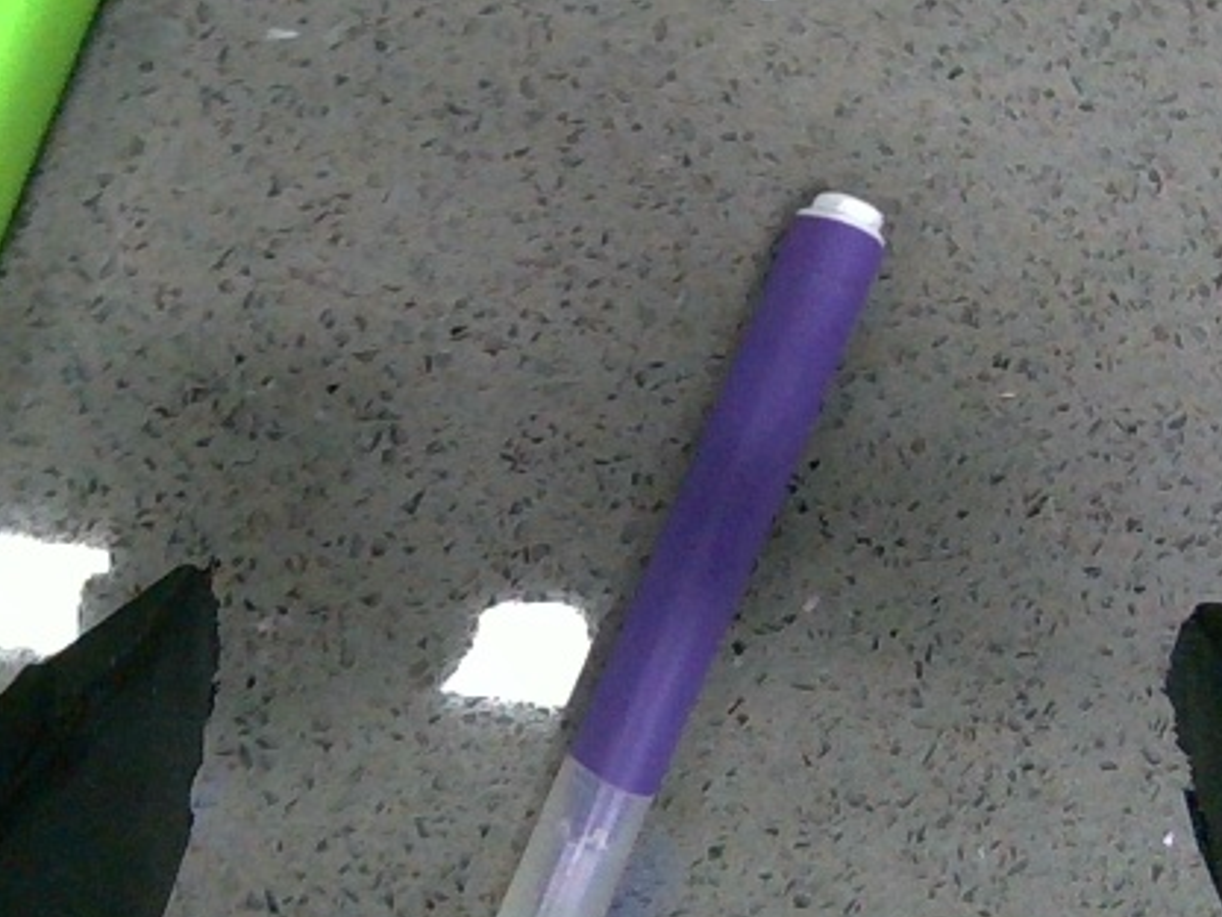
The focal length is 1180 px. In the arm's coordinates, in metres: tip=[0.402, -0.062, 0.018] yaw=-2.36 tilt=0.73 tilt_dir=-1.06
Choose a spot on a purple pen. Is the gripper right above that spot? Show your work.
Purple pen: at (694, 580)
Where the gripper would land: (512, 586)
Offset right in the picture: about 0.026 m
Offset up in the picture: about 0.001 m
Picture right, in the arm's axes = (cos(yaw), sin(yaw)) = (cos(-2.36), sin(-2.36)) = (-0.710, -0.704)
Picture up, in the arm's axes = (-sin(yaw), cos(yaw)) = (0.704, -0.710)
Move = offset right * picture right + offset up * picture up = 0.026 * (-0.710, -0.704) + 0.001 * (0.704, -0.710) = (-0.018, -0.019) m
New position = tip + move = (0.402, -0.062) + (-0.018, -0.019) = (0.384, -0.081) m
Distance to move = sqrt((-0.018)^2 + (-0.019)^2) = 0.026 m
Lined up (within 0.02 m)? 0.026 >= 0.02, so no
